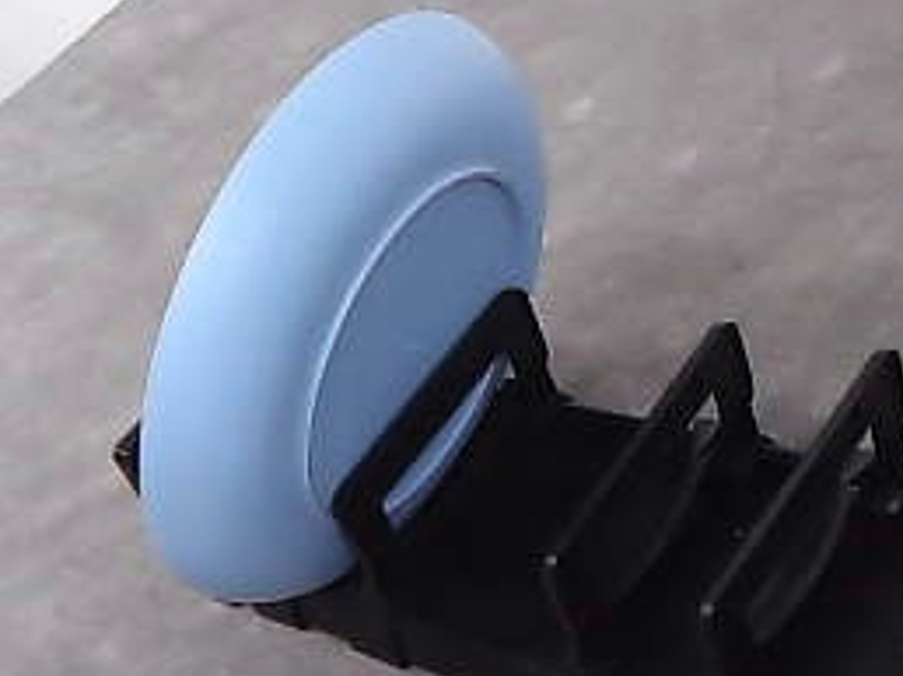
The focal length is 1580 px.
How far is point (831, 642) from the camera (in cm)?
46.9
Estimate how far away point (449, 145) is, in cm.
46.4
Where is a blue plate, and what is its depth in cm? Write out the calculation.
Location: (376, 208)
Endpoints: (165, 562), (495, 50)
Apparent span = sqrt((495 - 165)**2 + (562 - 50)**2) = 609 px
Physical span ~ 18.5 cm
Depth = focal length * physical span / apparent span = 1580 * 18.5 / 609 = 48.0 cm
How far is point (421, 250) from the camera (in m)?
0.476
